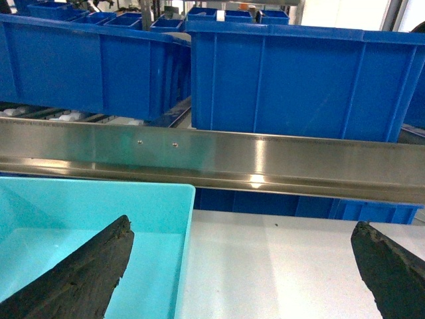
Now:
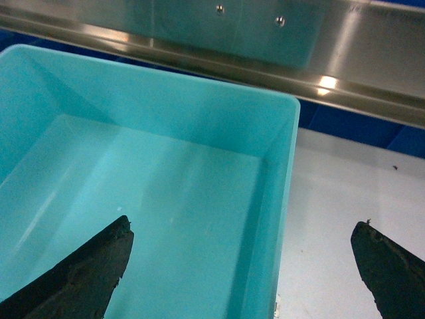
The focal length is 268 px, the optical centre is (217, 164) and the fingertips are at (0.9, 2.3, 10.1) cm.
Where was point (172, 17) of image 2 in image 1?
[108, 148]
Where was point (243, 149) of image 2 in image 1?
[167, 229]
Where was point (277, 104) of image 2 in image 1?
[181, 190]
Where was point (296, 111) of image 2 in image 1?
[193, 192]
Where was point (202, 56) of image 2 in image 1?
[131, 171]
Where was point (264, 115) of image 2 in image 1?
[176, 200]
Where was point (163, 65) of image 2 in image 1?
[103, 179]
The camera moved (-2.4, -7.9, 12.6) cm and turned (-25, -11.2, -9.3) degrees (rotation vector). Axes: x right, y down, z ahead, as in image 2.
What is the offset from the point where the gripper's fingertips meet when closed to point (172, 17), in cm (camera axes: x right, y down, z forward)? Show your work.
In image 1: (108, 148)
Lens distortion: small
Without the rotation = (108, 148) rotated by (25, 11.2, 9.3) degrees = (169, 9)
Disparity in y = 9 - 17 = -8 px, too small to triangulate
Depth by eye ~ 27.4 cm
Right of the camera ~ -4.6 cm
Down from the camera ~ -15.2 cm
Offset = (right, down, depth) - fingertips = (-4.6, -15.2, 27.4) - (0.9, 2.3, 10.1) = (-5.5, -17.5, 17.3) cm
Between the fingers? no
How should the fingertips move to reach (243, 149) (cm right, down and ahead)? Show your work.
In image 1: (167, 229)
Lens distortion: small
Without the rotation = (167, 229) rotated by (25, 11.2, 9.3) degrees = (221, 106)
Disparity in y = 106 - 149 = -43 px
Pixels from centre = 106 - 164 = -58 px
Depth = (focal length * move down - pixels from centre * move ahead) / disparity = (268 * (-7.9) - (-58) * 12.6) / (-43) = (-2117.2 - (-730.8)) / (-43) = -1386.4 / (-43) = 32.2 cm
Right of the camera = (x - centre x) * depth / focal length = (243 - 217) * 32.2 / 268 = 3.1 cm
Down from the camera = (y - centre y) * depth / focal length = (149 - 164) * 32.2 / 268 = -1.8 cm
Offset = (right, down, depth) - fingertips = (3.1, -1.8, 32.2) - (0.9, 2.3, 10.1) = (2.2, -4.1, 22.1) cm
Between the fingers? no
